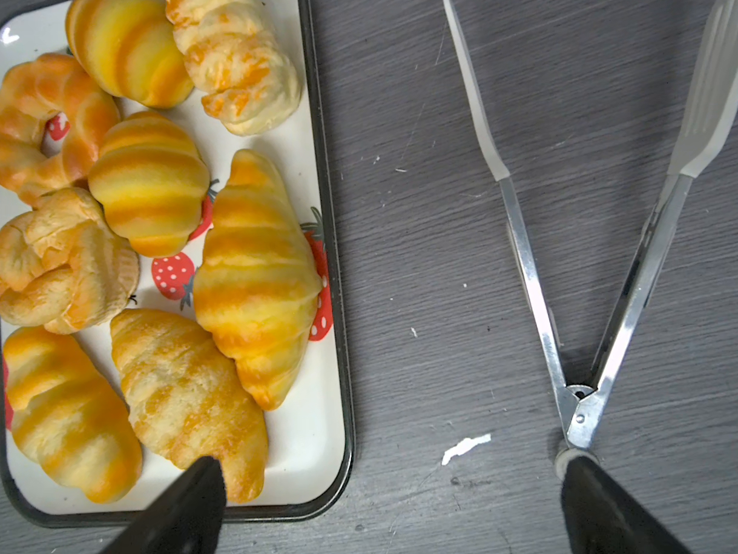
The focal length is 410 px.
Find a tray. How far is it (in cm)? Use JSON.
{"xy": [310, 425], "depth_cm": 26.6}
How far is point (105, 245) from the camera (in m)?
0.271
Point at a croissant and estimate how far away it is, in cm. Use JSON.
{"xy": [72, 425], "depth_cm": 26.6}
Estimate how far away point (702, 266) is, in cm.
23.4
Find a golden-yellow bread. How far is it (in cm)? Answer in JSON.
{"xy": [197, 417], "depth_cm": 24.1}
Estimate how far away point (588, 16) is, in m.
0.251
